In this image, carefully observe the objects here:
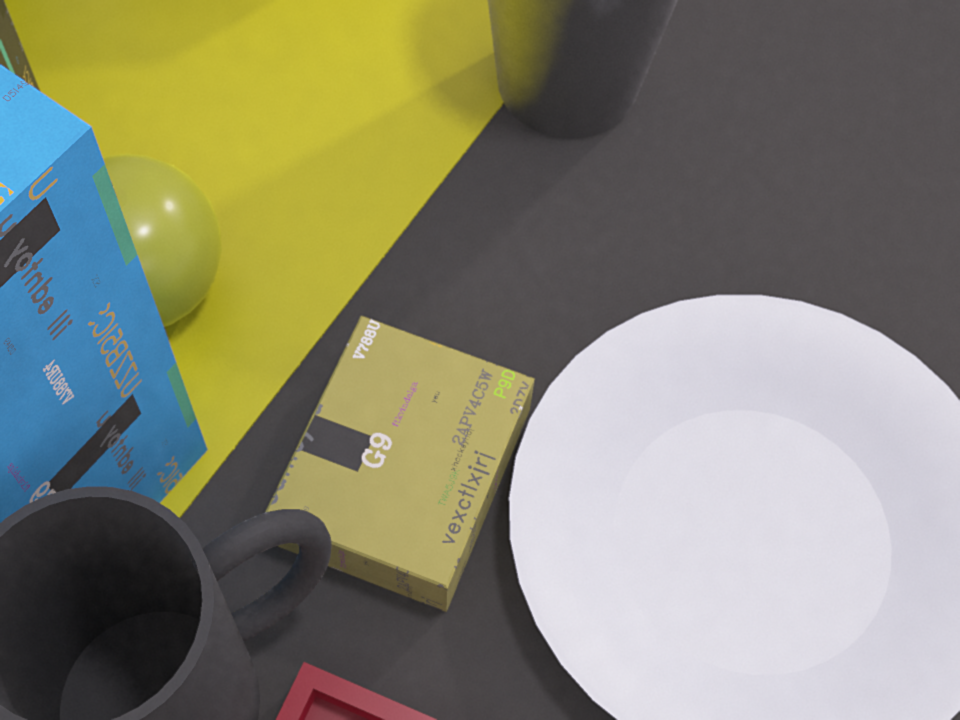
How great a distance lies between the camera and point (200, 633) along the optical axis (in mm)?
366

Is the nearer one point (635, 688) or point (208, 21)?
point (635, 688)

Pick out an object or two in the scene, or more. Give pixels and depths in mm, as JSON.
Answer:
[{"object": "box", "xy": [405, 459], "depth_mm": 480}, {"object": "plate", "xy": [746, 518], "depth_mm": 500}]

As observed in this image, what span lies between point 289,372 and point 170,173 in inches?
3.29

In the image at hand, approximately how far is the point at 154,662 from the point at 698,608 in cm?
18.4

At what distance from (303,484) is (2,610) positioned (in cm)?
11.1

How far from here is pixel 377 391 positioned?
0.491 m

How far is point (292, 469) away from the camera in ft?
1.564

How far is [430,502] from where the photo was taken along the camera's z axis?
473 millimetres

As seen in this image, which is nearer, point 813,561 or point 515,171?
point 813,561

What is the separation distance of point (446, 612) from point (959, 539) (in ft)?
0.583

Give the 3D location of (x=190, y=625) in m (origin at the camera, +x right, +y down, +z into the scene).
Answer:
(-0.097, 0.089, 0.476)

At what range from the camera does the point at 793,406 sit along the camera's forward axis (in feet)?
1.697

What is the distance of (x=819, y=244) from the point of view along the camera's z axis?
55.6cm

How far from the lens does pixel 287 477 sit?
47.6 centimetres

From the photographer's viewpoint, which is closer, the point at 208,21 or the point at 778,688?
the point at 778,688

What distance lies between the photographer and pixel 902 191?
22.36 inches

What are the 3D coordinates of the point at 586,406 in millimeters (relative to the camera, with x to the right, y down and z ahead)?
(38, 16, 503)
